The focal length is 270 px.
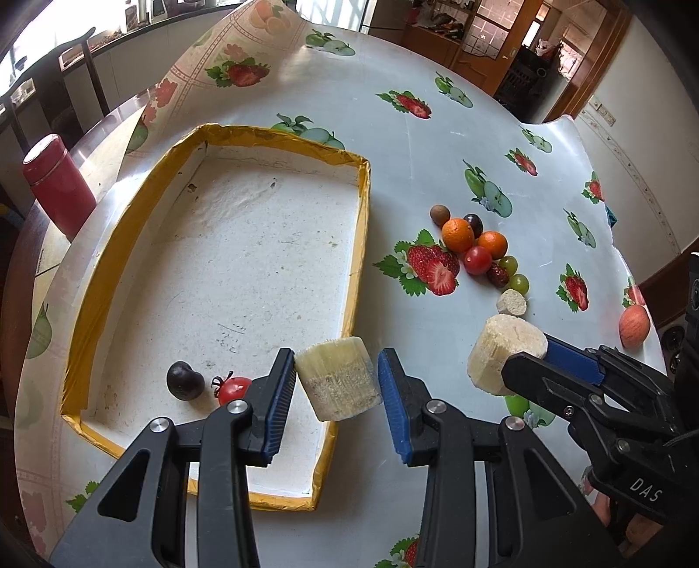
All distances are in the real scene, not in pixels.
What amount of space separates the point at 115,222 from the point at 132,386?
0.575ft

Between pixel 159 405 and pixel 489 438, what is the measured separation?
20.2 cm

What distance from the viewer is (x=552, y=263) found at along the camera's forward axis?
0.951 feet

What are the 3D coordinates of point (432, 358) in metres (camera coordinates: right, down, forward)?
(0.081, 0.060, 0.211)

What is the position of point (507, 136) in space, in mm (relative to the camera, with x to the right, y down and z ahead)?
(353, -310, 406)

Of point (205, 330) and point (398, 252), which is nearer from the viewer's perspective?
point (205, 330)

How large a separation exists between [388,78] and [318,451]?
0.503 metres

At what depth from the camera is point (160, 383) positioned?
160mm

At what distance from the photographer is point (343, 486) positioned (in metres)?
0.153

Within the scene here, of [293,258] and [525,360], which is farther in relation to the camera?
[293,258]

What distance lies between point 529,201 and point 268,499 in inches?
19.51

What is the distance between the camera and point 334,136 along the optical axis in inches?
11.24

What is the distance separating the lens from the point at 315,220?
24.6 cm

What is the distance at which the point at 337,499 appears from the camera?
14.8 cm

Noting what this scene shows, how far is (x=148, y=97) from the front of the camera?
0.708ft

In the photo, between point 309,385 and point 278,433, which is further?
point 309,385

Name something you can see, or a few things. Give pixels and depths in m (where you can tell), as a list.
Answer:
- tray [358, 245]
- sugarcane chunk [339, 378]: 0.103 m

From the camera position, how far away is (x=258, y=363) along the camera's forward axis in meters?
0.183
